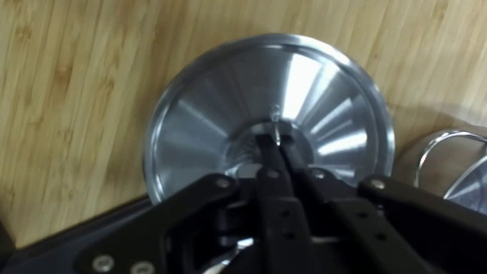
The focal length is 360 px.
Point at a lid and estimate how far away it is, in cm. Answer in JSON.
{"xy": [272, 80], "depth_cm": 15.9}
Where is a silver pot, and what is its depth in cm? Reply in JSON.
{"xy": [463, 163], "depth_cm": 18.6}
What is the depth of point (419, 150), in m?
0.224
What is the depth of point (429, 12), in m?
0.219
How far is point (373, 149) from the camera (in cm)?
17.1
